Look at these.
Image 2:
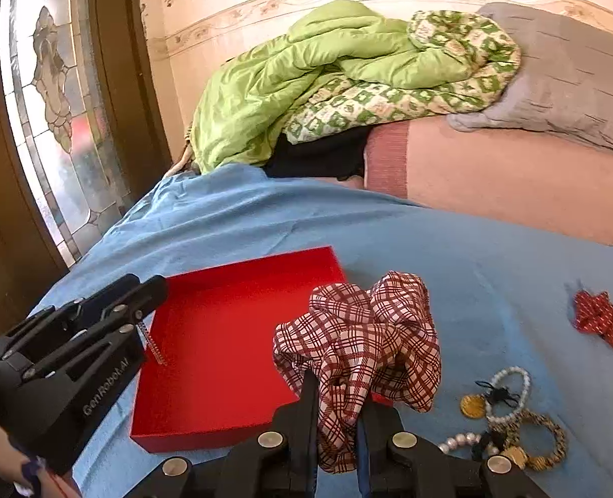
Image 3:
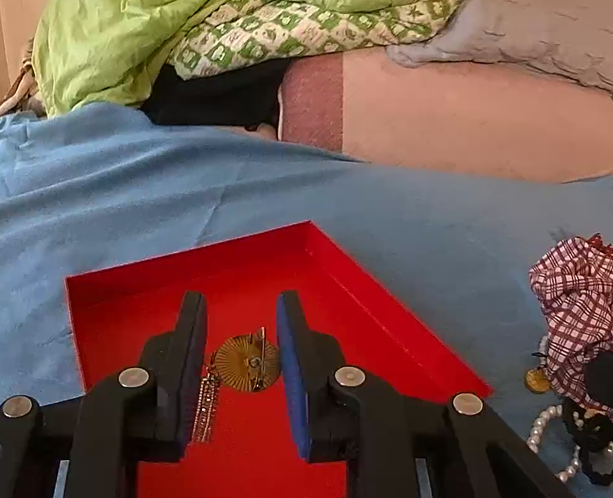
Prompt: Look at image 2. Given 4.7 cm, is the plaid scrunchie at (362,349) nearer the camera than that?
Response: No

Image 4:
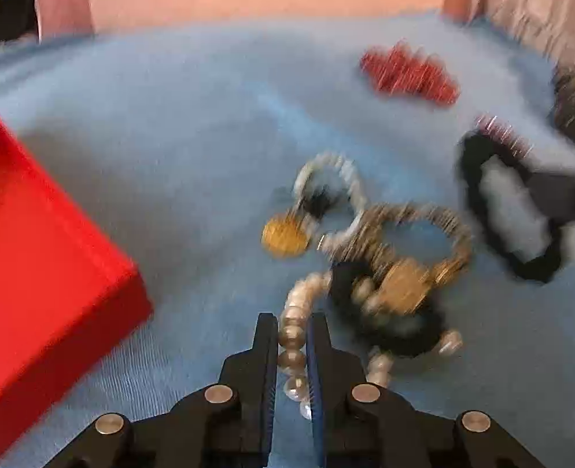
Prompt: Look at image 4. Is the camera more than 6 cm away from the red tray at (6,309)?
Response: Yes

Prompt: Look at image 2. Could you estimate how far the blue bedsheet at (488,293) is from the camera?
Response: 34.5 cm

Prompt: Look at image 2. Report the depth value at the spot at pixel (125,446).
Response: 22.2 cm

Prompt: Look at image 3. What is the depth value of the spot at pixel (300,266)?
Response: 37.2 cm

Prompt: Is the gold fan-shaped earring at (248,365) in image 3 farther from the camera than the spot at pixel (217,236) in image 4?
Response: No

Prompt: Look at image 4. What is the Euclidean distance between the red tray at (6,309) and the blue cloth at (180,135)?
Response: 16.5 cm

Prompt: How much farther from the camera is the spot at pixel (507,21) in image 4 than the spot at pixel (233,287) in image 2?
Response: 11.2 cm

